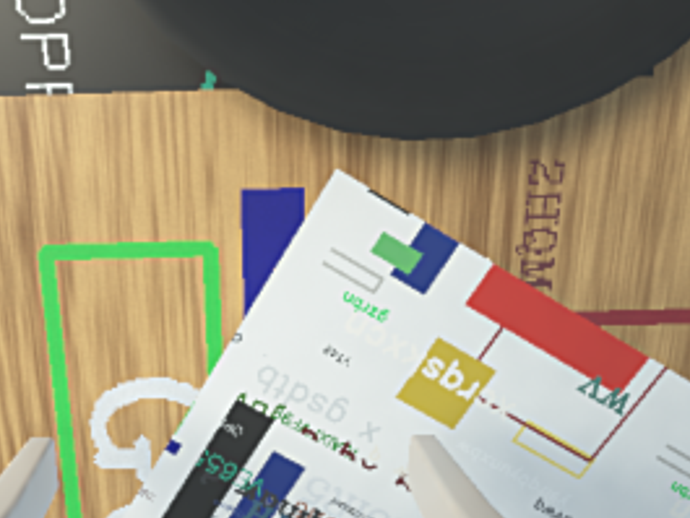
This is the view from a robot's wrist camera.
Measure the straight-line distance from the spot at pixel [347, 430] to the spot at pixel [285, 87]. Measure in cm. Just the number. -> 8.5
Depth-wise, how much farther is the spot at pixel [363, 394] than the spot at pixel [285, 87]? Measure in cm. Just the number. -> 3.3
Need depth of the spot at pixel [303, 222] from the camera. Measure in cm. Just the number. -> 15.0
the depth at the spot at pixel [144, 373]? Measure in cm. Just the number. -> 15.1
Range to the spot at pixel [87, 339]? Measure in cm. Just the number. -> 14.7
